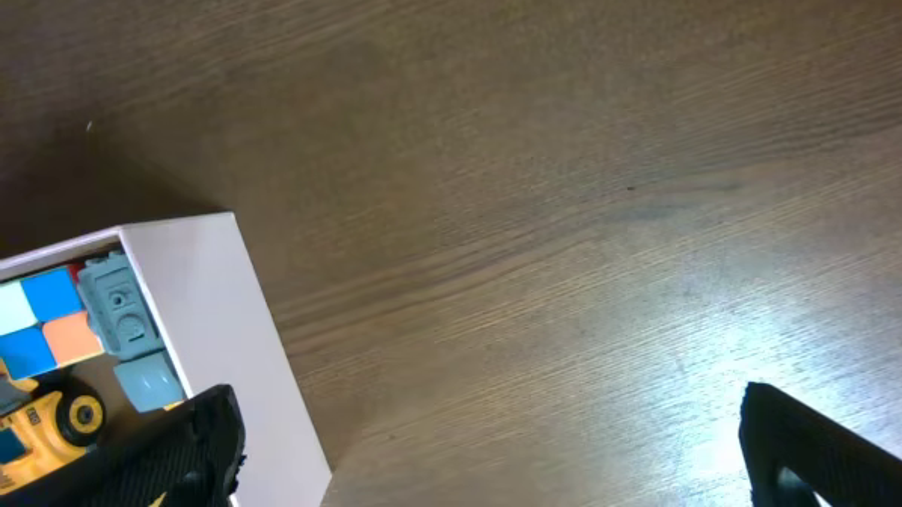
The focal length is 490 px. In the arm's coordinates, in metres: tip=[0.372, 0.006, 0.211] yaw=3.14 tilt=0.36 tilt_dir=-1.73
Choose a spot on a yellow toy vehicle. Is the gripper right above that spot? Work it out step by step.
Yellow toy vehicle: pixel (52, 421)
Spot straight below the gripper: (460, 262)
Gap right in the picture ~ -0.231 m
Gap up in the picture ~ -0.084 m
Picture right, in the arm's axes = (cos(yaw), sin(yaw)) = (cos(3.14), sin(3.14)) = (-1.000, 0.002)
Picture up, in the arm's axes = (-sin(yaw), cos(yaw)) = (-0.002, -1.000)
Move = gap right * picture right + gap up * picture up = -0.231 * (-1.000, 0.002) + (-0.084) * (-0.002, -1.000) = (0.231, 0.084) m
Goal = tip + move = (0.372, 0.006) + (0.231, 0.084) = (0.603, 0.090) m
Length of the move = sqrt(0.231**2 + 0.084**2) = 0.246 m
Lined up (within 0.02 m)? 0.246 >= 0.02, so no
